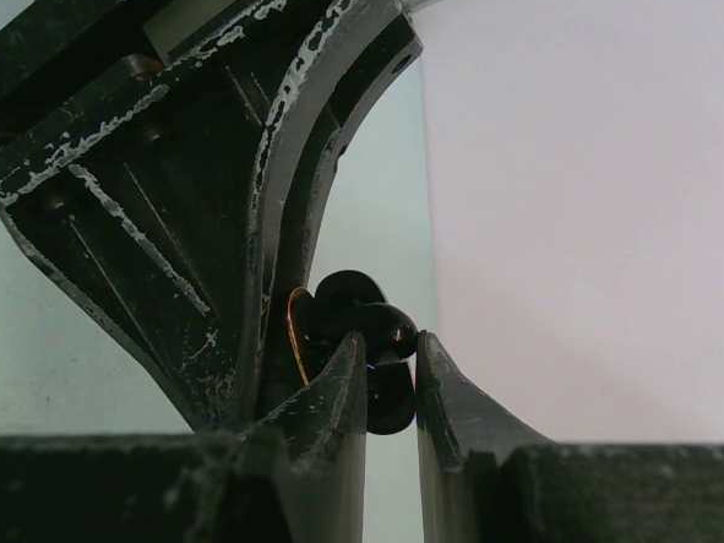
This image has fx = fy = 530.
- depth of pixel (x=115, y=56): 11.8 centimetres
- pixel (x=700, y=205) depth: 63.4 centimetres
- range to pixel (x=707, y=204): 63.0 centimetres
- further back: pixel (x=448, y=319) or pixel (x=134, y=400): pixel (x=448, y=319)
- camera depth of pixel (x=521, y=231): 75.7 centimetres
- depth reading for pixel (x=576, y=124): 73.5 centimetres
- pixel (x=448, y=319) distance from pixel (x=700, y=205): 36.8 centimetres
